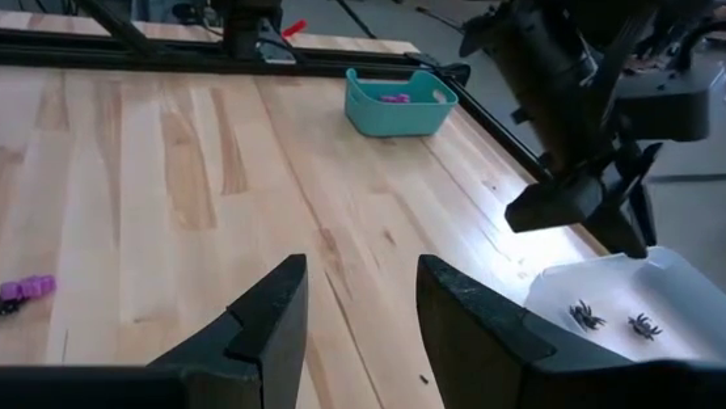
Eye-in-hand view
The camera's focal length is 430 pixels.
Moving straight along its axis, the tool tip reaches the level of the black spider seen at (3,307) after 16.6 cm.
The side of the gripper that the black spider seen at (3,307) is on is the left.
To line up on the black spider seen at (3,307), the camera view shows the gripper should go down.
